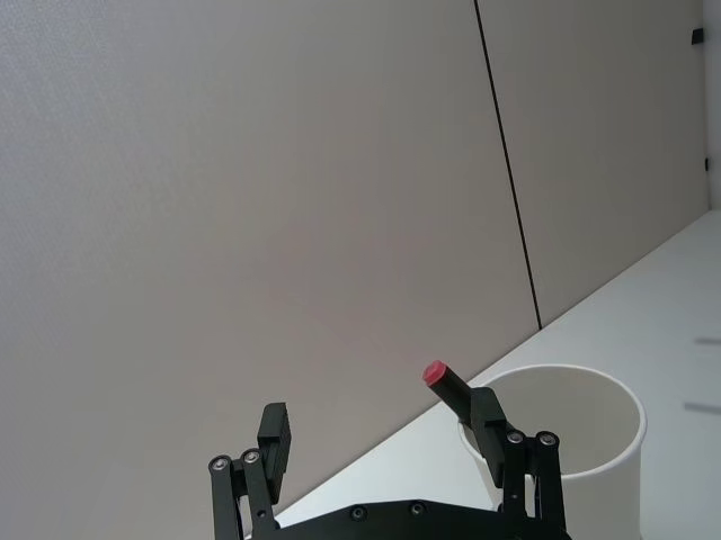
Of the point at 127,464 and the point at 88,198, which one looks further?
the point at 127,464

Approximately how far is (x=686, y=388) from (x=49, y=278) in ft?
1.590

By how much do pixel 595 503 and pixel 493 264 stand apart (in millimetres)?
286

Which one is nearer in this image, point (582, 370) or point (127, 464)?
point (582, 370)

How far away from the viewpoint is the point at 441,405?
43.6 centimetres

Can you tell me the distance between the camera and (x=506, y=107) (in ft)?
1.454

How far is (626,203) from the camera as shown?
568 mm

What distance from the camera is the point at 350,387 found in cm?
38.5

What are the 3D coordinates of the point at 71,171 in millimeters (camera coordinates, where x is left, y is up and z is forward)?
(177, 56, 267)

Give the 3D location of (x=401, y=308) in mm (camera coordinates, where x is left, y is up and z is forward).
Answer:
(-36, -41, 404)

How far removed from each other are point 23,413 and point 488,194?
1.339 ft

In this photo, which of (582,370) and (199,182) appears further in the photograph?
(199,182)

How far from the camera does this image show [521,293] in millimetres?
482

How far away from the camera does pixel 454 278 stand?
432 mm

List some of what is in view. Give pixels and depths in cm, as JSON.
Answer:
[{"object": "white paper cup", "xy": [569, 432], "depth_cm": 26.7}, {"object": "red cap", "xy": [435, 371], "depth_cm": 22.9}]

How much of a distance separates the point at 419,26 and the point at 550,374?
11.98 inches

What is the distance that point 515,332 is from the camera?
484mm

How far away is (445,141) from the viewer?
1.342 ft
